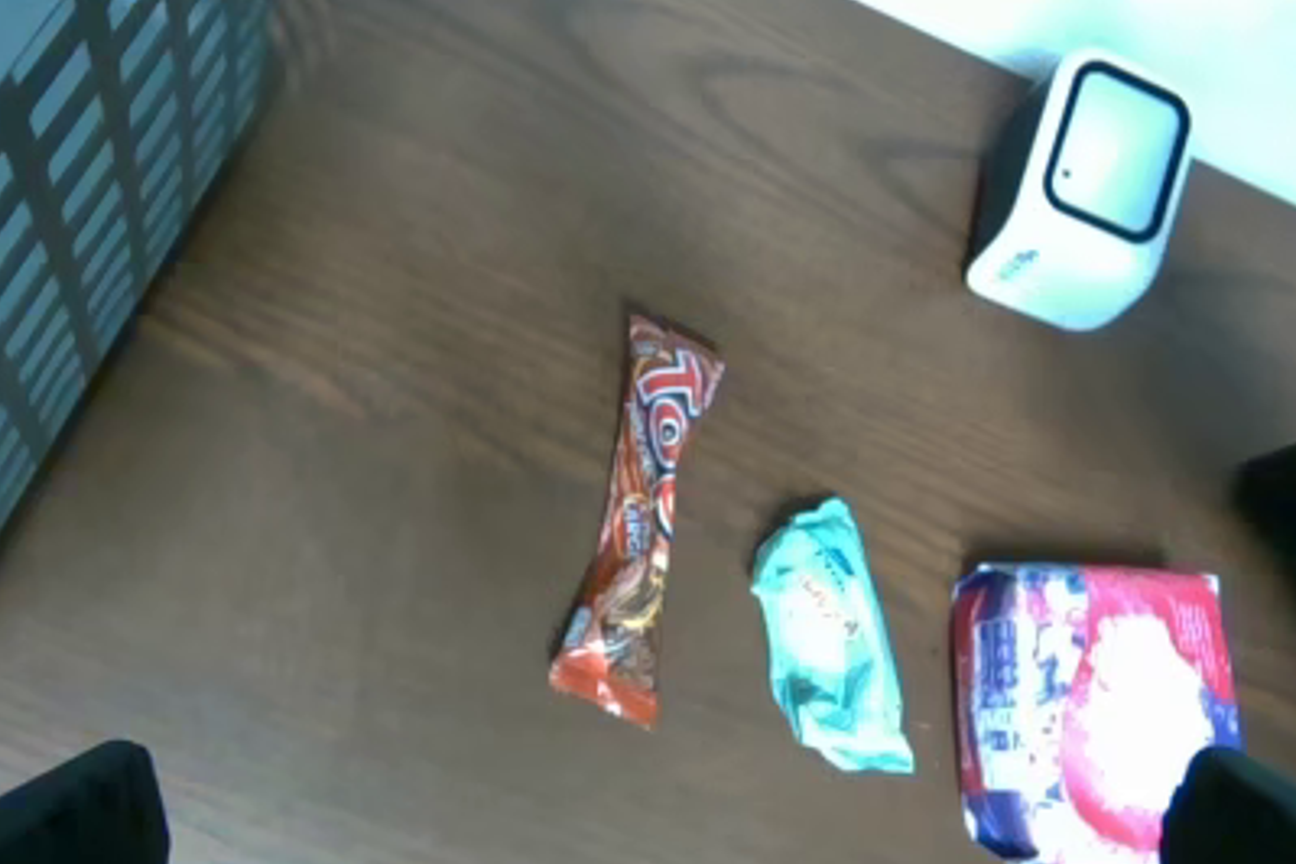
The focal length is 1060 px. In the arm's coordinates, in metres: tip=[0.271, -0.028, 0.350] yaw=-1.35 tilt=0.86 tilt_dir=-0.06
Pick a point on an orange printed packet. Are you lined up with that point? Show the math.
Orange printed packet: pixel (602, 670)
Spot straight below the gripper: (370, 817)
Error right in the picture ~ 0.090 m
Error up in the picture ~ 0.061 m
Picture right, in the arm's axes = (cos(yaw), sin(yaw)) = (cos(-1.35), sin(-1.35)) = (0.219, -0.976)
Picture up, in the arm's axes = (-sin(yaw), cos(yaw)) = (0.976, 0.219)
Move = error right * picture right + error up * picture up = 0.090 * (0.219, -0.976) + 0.061 * (0.976, 0.219) = (0.079, -0.074) m
Goal = tip + move = (0.271, -0.028) + (0.079, -0.074) = (0.350, -0.102) m
Distance to move = sqrt(0.079**2 + (-0.074)**2) = 0.108 m
Lined up (within 0.02 m)? 0.108 >= 0.02, so no
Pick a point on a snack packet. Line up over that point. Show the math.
Snack packet: pixel (813, 583)
Spot straight below the gripper: (370, 817)
Error right in the picture ~ 0.177 m
Error up in the picture ~ 0.100 m
Picture right, in the arm's axes = (cos(yaw), sin(yaw)) = (cos(-1.35), sin(-1.35)) = (0.219, -0.976)
Picture up, in the arm's axes = (-sin(yaw), cos(yaw)) = (0.976, 0.219)
Move = error right * picture right + error up * picture up = 0.177 * (0.219, -0.976) + 0.100 * (0.976, 0.219) = (0.136, -0.151) m
Goal = tip + move = (0.271, -0.028) + (0.136, -0.151) = (0.407, -0.179) m
Distance to move = sqrt(0.136**2 + (-0.151)**2) = 0.203 m
Lined up to begin with (within 0.02 m)? 0.203 >= 0.02, so no
